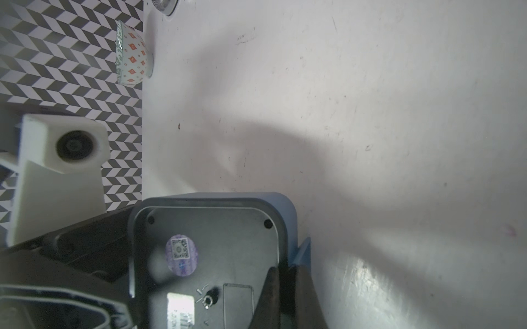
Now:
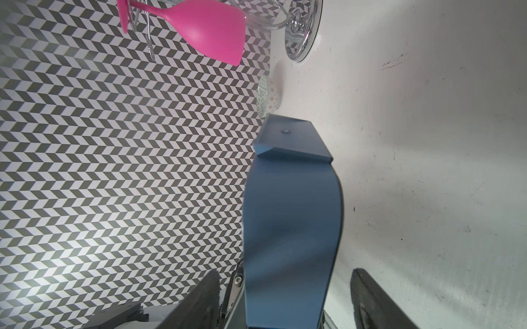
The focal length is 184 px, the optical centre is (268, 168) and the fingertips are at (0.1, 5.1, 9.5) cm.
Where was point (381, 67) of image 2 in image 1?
[237, 40]
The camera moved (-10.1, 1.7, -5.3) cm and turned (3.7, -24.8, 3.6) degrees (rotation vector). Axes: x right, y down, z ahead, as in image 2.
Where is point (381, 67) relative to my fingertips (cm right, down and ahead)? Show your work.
Same point in image 1: (237, 40)
Lens distortion: small
Without the rotation = (237, 40) rotated by (-3.7, 24.8, -3.6) degrees = (310, 55)
Parallax in x = 310 - 381 = -71 px
Pixels from centre = 310 - 268 = 42 px
Depth = (focal length * move right - pixels from centre * move ahead) / parallax = (184 * (-10.1) - 42 * (-5.3)) / (-71) = (-1858.4 - (-222.6)) / (-71) = -1635.8 / (-71) = 23.0 cm
Right of the camera: about 14.1 cm
Down from the camera: about -11.9 cm
From the fingertips = (right, down, depth) - fingertips = (14.1, -11.9, 23.0) - (0.1, 5.1, 9.5) = (14.0, -17.0, 13.5) cm
Is that point where the fingertips would close? no
